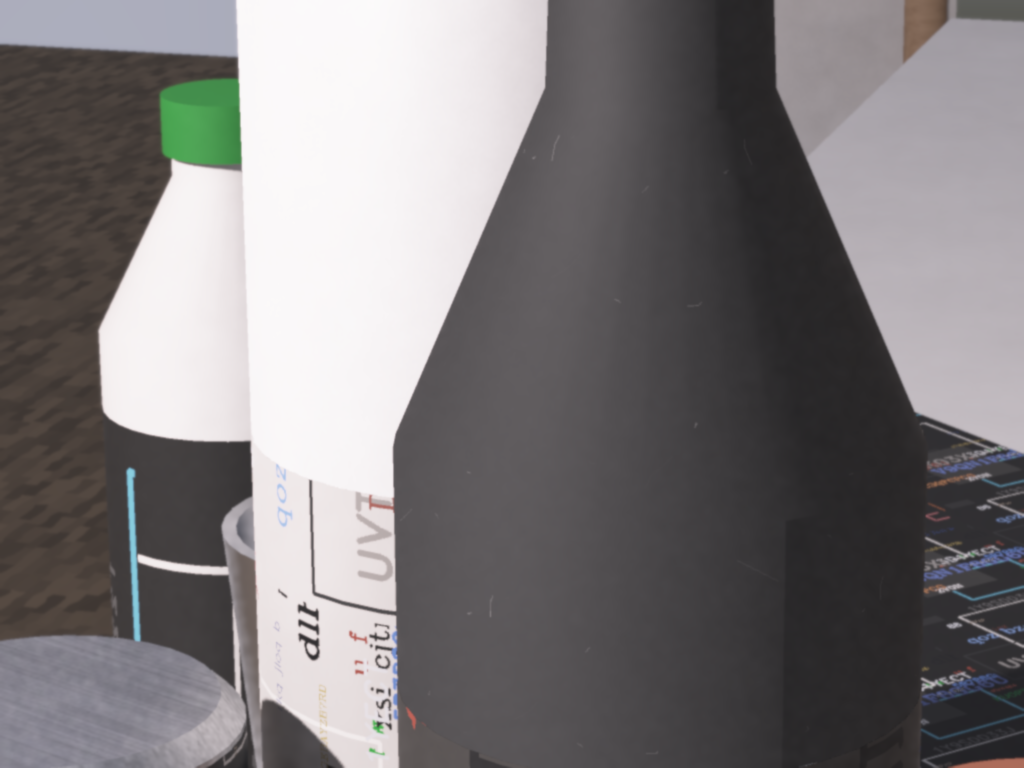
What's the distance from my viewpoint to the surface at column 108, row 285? Maybe 423.0 cm.
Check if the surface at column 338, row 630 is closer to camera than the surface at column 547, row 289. No
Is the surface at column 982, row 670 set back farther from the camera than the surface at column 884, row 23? No
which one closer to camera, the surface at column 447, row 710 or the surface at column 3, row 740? I'd say the surface at column 447, row 710.
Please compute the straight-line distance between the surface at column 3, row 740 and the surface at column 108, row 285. Close to 372.4 cm.
